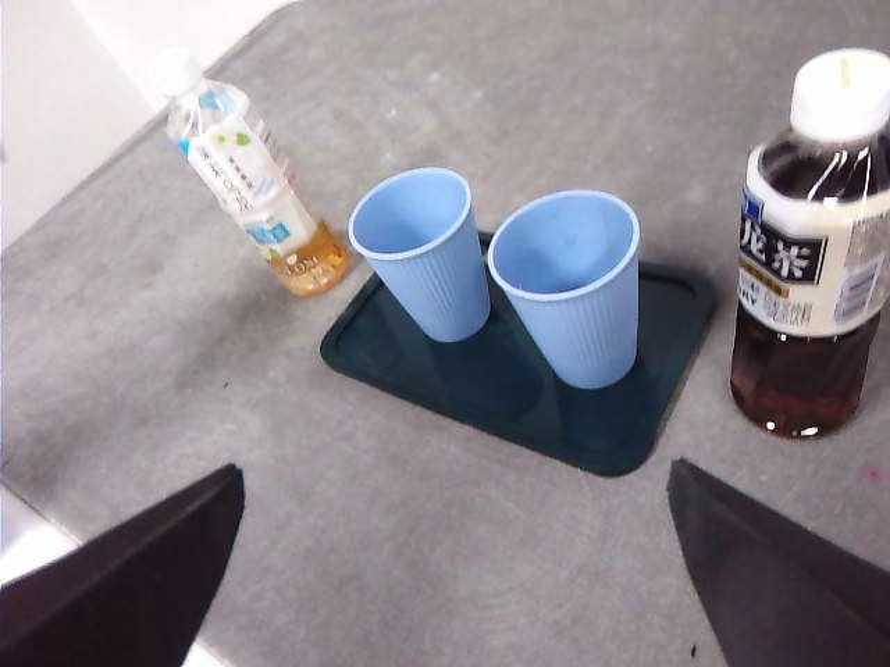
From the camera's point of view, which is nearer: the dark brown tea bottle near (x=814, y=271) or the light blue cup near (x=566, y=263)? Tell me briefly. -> The closer one is the dark brown tea bottle.
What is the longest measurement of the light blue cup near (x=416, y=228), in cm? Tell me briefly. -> 12.1 cm or so.
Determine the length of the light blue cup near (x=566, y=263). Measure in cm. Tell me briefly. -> Roughly 11.7 cm.
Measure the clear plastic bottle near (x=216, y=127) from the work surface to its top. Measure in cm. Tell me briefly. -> It's 20.8 cm tall.
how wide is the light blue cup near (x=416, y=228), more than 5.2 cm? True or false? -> True.
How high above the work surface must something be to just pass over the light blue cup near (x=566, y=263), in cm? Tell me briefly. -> It reaches 11.0 cm.
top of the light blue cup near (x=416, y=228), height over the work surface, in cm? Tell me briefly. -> Its top is 10.6 cm up.
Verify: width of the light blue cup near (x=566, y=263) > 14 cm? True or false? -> False.
